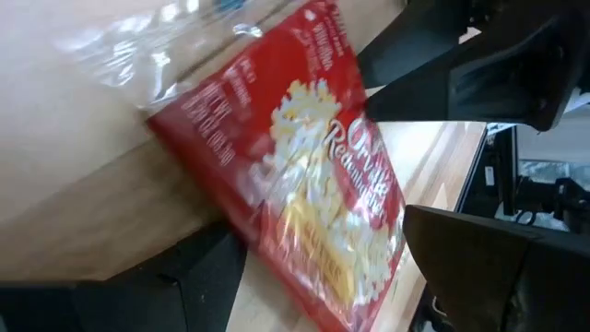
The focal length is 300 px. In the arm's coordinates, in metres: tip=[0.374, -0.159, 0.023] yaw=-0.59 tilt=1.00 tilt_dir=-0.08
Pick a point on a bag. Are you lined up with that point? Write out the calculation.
Bag: at (312, 184)
Going straight down, the gripper lands at: (306, 219)
Error right in the picture: about 0.002 m
Error up in the picture: about 0.013 m
Picture right, in the arm's axes = (cos(yaw), sin(yaw)) = (cos(-0.59), sin(-0.59)) = (0.831, -0.556)
Picture up, in the arm's axes = (-sin(yaw), cos(yaw)) = (0.556, 0.831)
Move = error right * picture right + error up * picture up = 0.002 * (0.831, -0.556) + 0.013 * (0.556, 0.831) = (0.009, 0.010) m
Goal = tip + move = (0.374, -0.159) + (0.009, 0.010) = (0.383, -0.149) m
Length of the move = sqrt(0.009^2 + 0.010^2) = 0.013 m
Lined up (within 0.02 m)? 0.013 < 0.02, so yes
